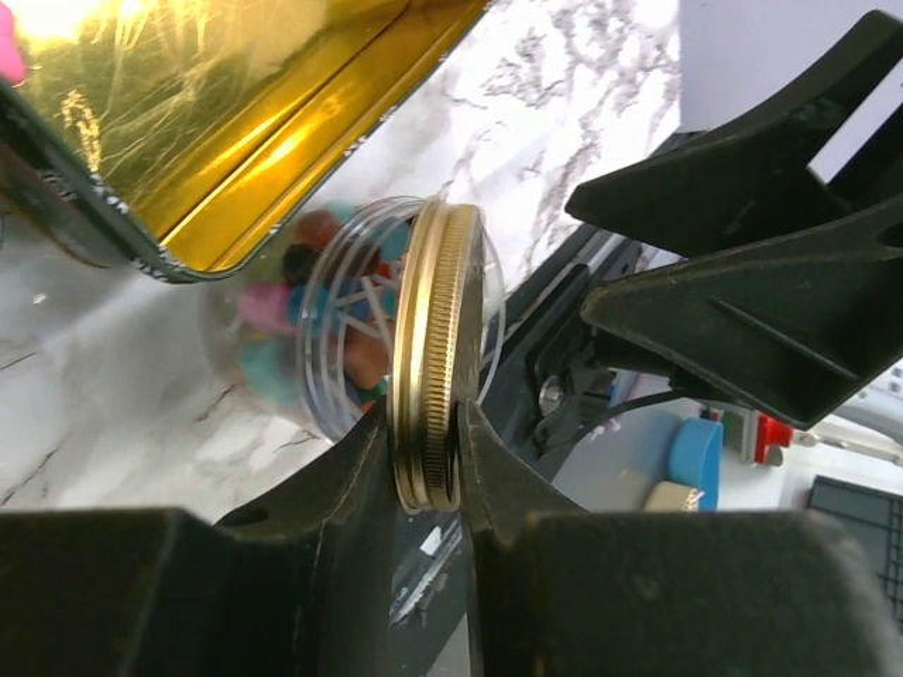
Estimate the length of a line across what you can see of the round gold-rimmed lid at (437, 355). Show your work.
Real size ≈ 7.4 cm
Opposite edges: (424, 508), (450, 204)
Apparent size = √((450 − 424)² + (508 − 204)²) = 305 px
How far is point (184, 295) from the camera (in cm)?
17.0
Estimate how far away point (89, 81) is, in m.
0.137
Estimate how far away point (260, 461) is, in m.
0.203
